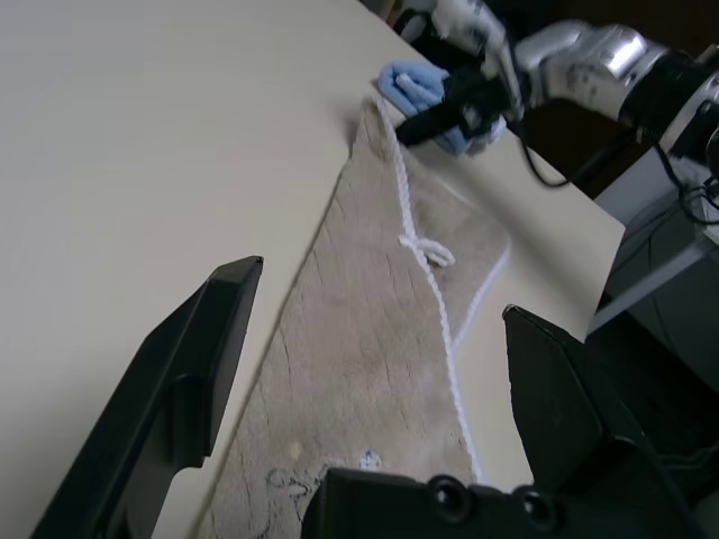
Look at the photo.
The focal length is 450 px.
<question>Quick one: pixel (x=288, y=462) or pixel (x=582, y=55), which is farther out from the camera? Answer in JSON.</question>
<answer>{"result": "pixel (x=582, y=55)"}</answer>
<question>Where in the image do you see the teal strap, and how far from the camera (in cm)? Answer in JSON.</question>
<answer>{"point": null, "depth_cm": null}</answer>
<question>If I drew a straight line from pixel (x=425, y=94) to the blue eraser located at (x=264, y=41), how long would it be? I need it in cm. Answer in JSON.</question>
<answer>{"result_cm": null}</answer>
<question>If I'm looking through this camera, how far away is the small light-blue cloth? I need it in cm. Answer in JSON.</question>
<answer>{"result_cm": 52.3}</answer>
